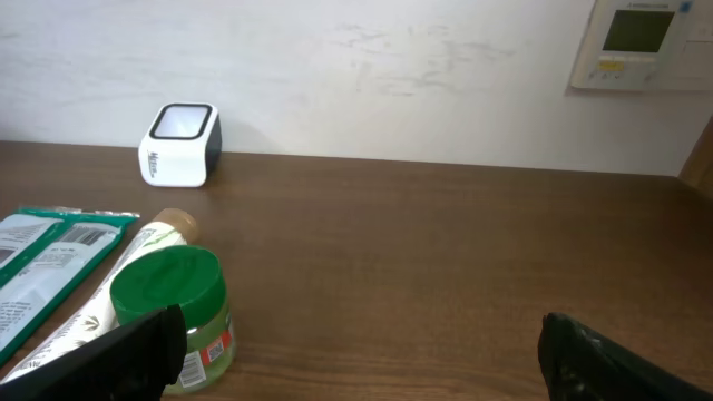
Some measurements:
Q: Determine the axial distance between the fingertips and the tube at (172, 230). Answer in inches. Return JSON.
A: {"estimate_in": 9.0}
Q: Along the gripper's pointing direction, how far is the fingertip plane from the green-lidded jar at (174, 276) (inches)? Return JSON.
A: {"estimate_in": 4.7}
Q: Is the tube at (172, 230) found on the right side of the jaws from the camera's view? Return JSON.
A: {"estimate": false}
